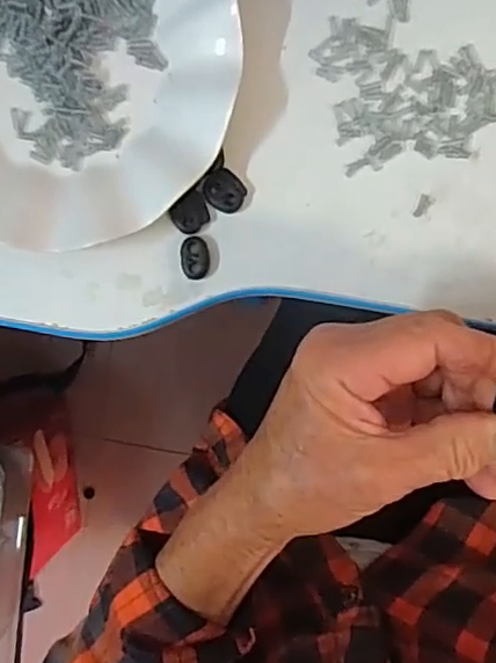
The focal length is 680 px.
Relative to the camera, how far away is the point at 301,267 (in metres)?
0.356

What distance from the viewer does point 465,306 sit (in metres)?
0.353

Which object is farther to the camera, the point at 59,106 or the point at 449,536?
the point at 449,536

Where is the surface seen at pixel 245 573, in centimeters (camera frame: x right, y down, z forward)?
(-0.1, 11.1, 30.3)

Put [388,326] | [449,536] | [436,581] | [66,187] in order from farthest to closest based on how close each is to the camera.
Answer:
[449,536]
[436,581]
[66,187]
[388,326]

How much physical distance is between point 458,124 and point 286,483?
8.04 inches

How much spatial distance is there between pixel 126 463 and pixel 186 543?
79.7 cm

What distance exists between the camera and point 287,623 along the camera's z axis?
39.2cm

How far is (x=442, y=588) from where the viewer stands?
39.1 centimetres

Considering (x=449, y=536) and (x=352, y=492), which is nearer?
(x=352, y=492)

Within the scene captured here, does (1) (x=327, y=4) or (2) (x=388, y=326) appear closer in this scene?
(2) (x=388, y=326)

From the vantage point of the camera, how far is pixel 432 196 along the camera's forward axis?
0.349m

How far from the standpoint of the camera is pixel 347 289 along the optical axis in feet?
1.163

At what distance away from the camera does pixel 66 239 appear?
343 millimetres

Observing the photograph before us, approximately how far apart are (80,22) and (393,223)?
0.617 feet

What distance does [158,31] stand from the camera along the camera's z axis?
0.353 metres

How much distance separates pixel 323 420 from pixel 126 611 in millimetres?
140

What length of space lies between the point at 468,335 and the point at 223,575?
0.494 ft

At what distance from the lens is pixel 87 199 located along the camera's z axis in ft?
1.131

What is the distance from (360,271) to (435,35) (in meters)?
0.120

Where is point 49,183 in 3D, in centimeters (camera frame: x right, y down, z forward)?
(-10.2, -7.6, 35.1)

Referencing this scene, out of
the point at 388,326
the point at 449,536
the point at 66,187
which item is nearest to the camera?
the point at 388,326

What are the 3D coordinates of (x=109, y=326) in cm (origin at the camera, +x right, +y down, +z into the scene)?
(-7.5, -0.3, 36.4)
